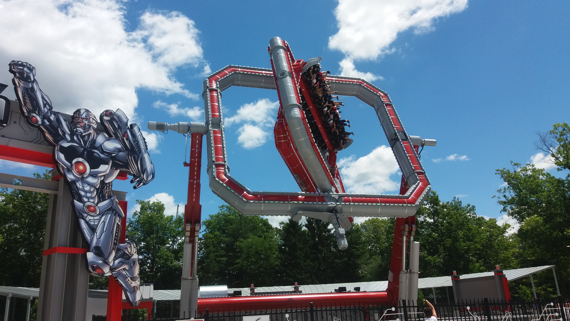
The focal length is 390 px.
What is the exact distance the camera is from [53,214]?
1573cm

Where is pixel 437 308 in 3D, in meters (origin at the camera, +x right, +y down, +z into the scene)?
(5.35, 5.19, 13.78)

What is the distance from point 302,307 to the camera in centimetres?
1688

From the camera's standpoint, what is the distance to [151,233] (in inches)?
2138

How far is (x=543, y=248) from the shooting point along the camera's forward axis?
3681 cm

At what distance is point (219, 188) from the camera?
1540cm

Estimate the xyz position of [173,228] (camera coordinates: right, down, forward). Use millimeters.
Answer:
(-15515, 9532, 54781)

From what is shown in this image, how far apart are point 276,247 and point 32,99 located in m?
44.0

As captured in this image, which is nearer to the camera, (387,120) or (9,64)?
(9,64)

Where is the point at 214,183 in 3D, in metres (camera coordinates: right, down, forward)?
(-2.79, 0.90, 15.52)

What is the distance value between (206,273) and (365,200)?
3985 cm

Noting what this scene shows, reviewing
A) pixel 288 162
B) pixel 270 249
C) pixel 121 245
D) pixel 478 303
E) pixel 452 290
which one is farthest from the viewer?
pixel 270 249

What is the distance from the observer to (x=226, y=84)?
19.6 metres

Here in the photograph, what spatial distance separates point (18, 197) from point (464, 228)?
50.3m

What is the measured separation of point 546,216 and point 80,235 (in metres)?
40.7

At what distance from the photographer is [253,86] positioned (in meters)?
20.7

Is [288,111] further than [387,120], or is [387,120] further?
[387,120]

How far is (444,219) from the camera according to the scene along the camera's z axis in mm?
48656

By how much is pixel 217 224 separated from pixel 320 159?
45552mm

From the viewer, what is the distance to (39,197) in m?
41.5

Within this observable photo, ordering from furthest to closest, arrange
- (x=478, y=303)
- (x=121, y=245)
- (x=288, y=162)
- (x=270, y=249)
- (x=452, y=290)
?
(x=270, y=249)
(x=452, y=290)
(x=288, y=162)
(x=121, y=245)
(x=478, y=303)

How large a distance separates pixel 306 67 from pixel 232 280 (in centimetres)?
4053
